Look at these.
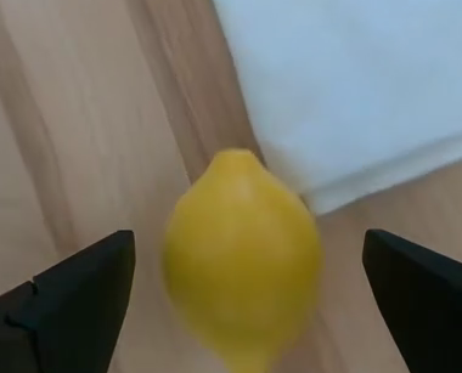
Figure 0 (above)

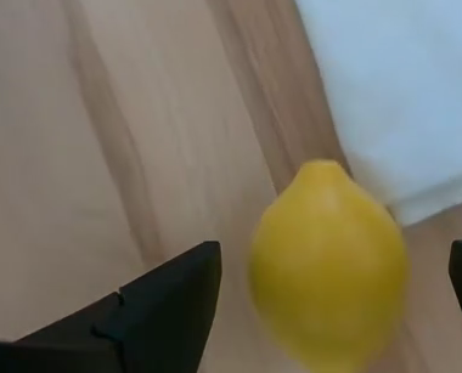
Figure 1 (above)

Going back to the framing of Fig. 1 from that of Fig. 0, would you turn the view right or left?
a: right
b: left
b: left
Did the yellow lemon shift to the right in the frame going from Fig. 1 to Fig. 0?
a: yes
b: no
b: no
